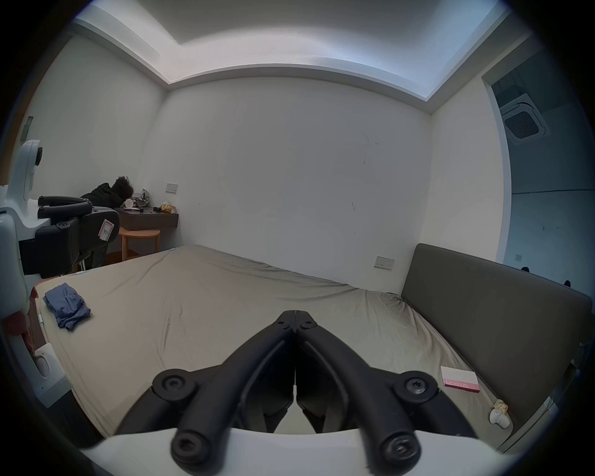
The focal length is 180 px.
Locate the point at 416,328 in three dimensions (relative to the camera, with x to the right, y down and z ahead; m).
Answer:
(0.710, 0.537, 0.807)

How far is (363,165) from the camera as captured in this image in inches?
52.15

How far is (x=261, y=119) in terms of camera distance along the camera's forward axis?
1.355 m

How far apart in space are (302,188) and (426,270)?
1.167m

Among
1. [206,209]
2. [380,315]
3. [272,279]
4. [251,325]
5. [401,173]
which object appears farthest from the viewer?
[206,209]

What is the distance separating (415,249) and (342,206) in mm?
744

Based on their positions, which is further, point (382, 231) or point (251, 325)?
point (382, 231)

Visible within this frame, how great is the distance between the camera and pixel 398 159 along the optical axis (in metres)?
1.284

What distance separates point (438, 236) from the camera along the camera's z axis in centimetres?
106.6

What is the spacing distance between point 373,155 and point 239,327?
1538 millimetres

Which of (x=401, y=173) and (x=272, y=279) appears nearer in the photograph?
(x=272, y=279)

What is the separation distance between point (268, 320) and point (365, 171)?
130.2 cm

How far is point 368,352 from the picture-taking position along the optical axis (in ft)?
1.950

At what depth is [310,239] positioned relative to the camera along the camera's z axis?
1.423m

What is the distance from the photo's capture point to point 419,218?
131.1cm

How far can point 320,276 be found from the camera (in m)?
1.441

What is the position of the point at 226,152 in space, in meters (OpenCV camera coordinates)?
(-0.648, -0.789, 1.412)

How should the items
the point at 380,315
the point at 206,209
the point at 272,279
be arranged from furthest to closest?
the point at 206,209
the point at 272,279
the point at 380,315

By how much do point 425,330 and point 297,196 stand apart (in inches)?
52.23

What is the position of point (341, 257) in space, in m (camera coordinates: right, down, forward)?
(0.365, 0.160, 1.412)

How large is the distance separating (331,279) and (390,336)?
75.1 centimetres

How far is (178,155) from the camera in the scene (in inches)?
57.51

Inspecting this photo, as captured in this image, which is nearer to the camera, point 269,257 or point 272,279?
point 272,279
